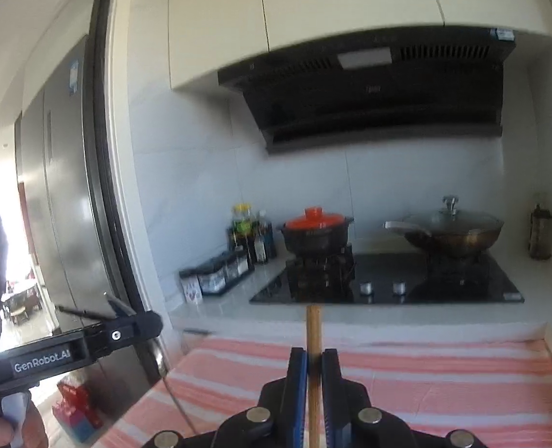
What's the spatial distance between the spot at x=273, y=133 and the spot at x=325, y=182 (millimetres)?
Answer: Roughly 286 millimetres
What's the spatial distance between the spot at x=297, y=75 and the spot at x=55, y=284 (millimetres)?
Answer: Roughly 1384 millimetres
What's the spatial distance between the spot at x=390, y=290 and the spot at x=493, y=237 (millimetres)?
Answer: Roughly 334 millimetres
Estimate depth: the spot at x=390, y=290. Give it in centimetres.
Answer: Roughly 75 centimetres
